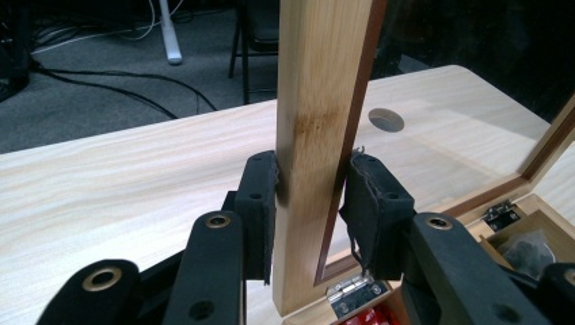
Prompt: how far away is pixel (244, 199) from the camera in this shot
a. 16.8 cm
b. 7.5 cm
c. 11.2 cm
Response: b. 7.5 cm

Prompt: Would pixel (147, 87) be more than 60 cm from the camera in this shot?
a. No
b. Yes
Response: b. Yes

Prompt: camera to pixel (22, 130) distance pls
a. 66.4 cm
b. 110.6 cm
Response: b. 110.6 cm

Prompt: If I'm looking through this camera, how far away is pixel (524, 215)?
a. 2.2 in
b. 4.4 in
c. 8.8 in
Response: c. 8.8 in

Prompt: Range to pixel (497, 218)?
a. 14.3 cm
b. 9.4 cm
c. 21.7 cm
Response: c. 21.7 cm

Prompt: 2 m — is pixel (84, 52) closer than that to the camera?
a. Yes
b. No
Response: a. Yes

